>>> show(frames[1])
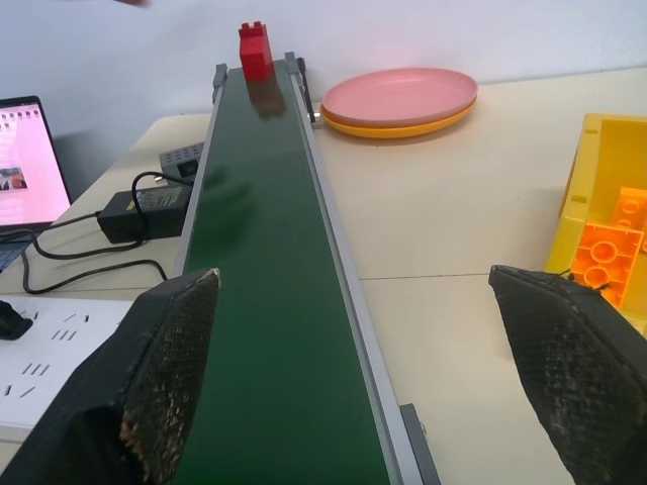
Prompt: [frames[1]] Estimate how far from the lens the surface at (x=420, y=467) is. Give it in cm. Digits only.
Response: 12.6

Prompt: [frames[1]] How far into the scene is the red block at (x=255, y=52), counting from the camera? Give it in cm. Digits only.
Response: 50.9

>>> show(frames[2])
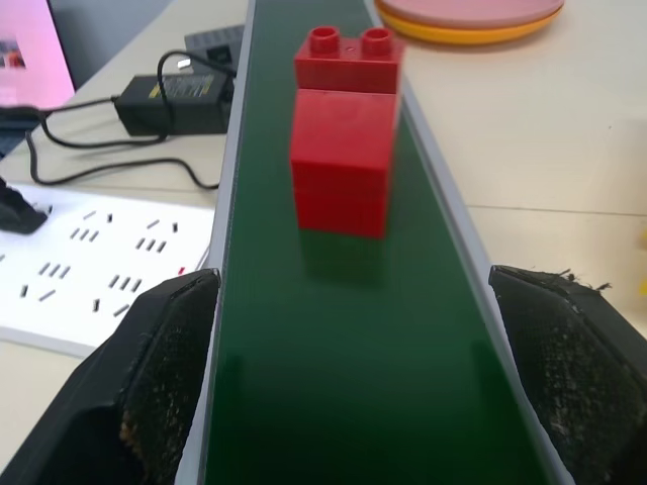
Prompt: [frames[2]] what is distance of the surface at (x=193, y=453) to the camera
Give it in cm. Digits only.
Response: 9.6

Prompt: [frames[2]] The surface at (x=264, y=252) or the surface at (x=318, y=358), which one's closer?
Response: surface at (x=318, y=358)

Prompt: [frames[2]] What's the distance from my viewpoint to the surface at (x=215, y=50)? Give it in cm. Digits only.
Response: 37.7

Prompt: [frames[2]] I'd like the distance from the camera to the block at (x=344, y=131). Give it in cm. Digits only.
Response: 13.2

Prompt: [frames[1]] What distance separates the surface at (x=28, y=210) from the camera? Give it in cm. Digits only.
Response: 81.2

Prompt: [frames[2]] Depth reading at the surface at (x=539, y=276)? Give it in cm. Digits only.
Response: 8.3

